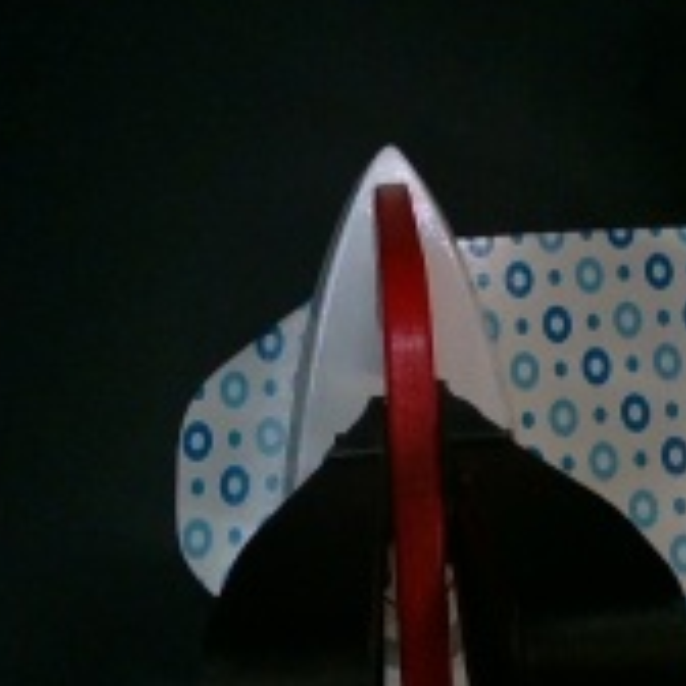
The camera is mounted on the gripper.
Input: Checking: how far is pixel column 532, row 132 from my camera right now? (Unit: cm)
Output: 23.2 cm
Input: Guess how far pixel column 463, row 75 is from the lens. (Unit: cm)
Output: 23.6 cm
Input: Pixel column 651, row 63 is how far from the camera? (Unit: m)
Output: 0.232 m
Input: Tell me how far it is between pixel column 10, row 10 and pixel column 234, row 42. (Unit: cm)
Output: 8.6 cm
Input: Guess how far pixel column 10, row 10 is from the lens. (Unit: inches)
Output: 9.8 in
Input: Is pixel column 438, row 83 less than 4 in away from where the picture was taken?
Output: no
